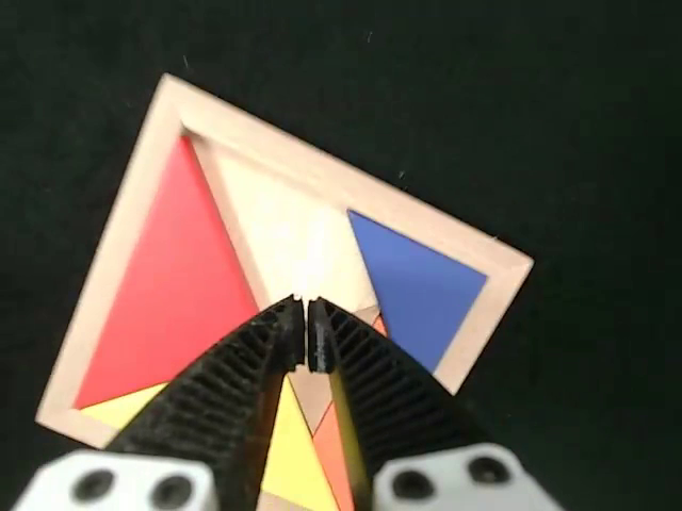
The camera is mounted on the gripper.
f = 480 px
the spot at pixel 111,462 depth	7.7 centimetres
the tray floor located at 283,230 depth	15.9 centimetres
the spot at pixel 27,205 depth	15.5 centimetres
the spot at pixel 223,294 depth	15.8 centimetres
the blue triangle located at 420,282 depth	16.0 centimetres
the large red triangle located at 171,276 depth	15.7 centimetres
